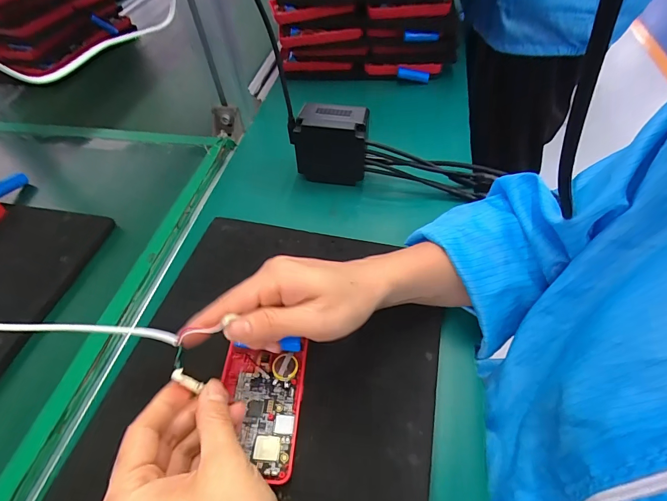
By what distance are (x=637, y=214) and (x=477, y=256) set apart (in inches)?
3.94

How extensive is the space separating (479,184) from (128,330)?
38.3cm

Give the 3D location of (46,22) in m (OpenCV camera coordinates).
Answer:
(-0.498, -0.395, 0.620)

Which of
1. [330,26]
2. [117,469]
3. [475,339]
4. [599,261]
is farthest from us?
[330,26]

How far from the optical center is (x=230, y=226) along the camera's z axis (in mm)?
384

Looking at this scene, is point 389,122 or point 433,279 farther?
point 389,122

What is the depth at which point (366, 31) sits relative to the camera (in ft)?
1.68

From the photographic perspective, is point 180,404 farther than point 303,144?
No

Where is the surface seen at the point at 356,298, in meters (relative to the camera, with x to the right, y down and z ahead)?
(0.015, 0.032, 0.235)

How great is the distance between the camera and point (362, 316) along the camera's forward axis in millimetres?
239

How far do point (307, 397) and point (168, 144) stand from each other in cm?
37.2

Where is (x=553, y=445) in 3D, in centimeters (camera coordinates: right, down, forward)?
(14.5, 12.8, 23.5)

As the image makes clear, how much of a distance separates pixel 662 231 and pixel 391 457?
219mm

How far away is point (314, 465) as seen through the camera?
0.806 ft

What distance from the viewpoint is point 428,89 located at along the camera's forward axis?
1.958 ft

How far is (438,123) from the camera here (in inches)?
27.29

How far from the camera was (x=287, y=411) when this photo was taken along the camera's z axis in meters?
0.26

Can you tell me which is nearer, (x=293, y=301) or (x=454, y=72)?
(x=293, y=301)

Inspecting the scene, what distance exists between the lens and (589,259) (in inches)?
9.22

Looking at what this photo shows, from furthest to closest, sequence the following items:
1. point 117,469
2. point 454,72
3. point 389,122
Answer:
point 389,122 > point 454,72 > point 117,469

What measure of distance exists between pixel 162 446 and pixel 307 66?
1.798 feet

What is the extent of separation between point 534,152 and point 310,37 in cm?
54.9

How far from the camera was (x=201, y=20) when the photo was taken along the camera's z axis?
39.9 centimetres
